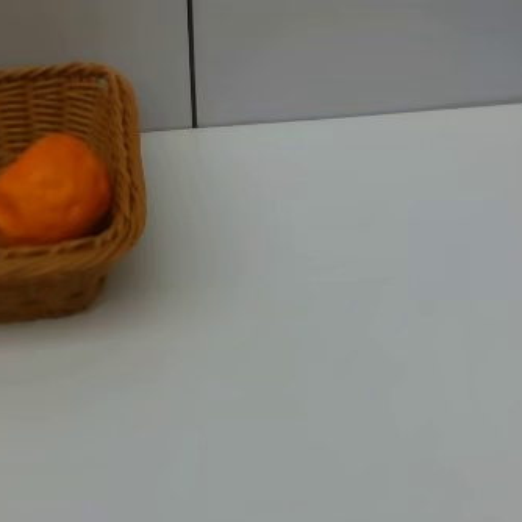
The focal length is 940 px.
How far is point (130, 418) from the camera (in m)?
0.502
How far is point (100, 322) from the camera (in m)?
0.556
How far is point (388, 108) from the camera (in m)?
0.706
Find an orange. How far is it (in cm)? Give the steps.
Location: (49, 196)
Opposite edges: (3, 239), (97, 156)
Size in pixels = sqrt((97 - 3)^2 + (239 - 156)^2) = 125 px
Real size: about 7.2 cm
Distance from the camera = focal length * real size / size in pixels = 940 * 7.2 / 125 = 54.1 cm
